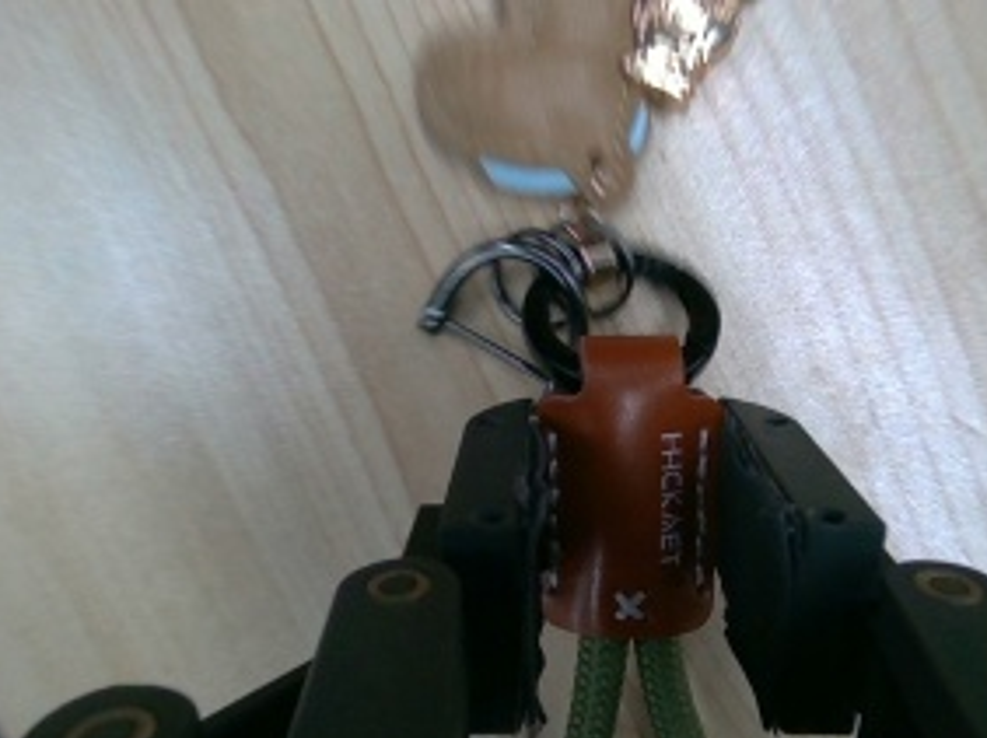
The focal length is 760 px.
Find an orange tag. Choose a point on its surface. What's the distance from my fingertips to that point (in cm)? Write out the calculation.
Where the fingertips would meet: pixel (621, 477), depth ≈ 11.2 cm
Orange tag: pixel (631, 428), depth ≈ 8.4 cm
Forward = object depth − fingertip depth = 8.4 − 11.2 = -2.8 cm
Right of the fingertips ≈ -0.1 cm
Down from the fingertips ≈ -0.7 cm
Distance = √(forward² + right² + down²) = √((-2.8)² + (-0.1)² + (-0.7)²) = 2.9 cm
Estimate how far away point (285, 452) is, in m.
0.124
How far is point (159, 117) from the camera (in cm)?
11.9
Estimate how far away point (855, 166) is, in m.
0.113
